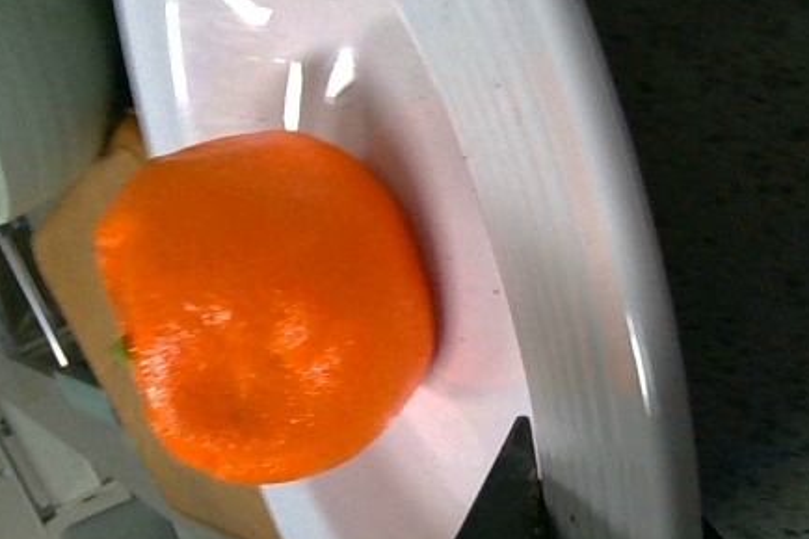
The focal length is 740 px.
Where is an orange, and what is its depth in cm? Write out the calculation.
Position in the image: (263, 274)
Opposite edges: (220, 139), (326, 469)
Apparent span = √((326 − 220)² + (469 − 139)²) = 347 px
Real span ≈ 6.7 cm
Distance = focal length × real span ÷ apparent span = 740 × 6.7 ÷ 347 = 14.3 cm
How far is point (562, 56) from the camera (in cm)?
5.7
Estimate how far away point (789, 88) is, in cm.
9.7
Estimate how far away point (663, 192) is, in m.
0.118
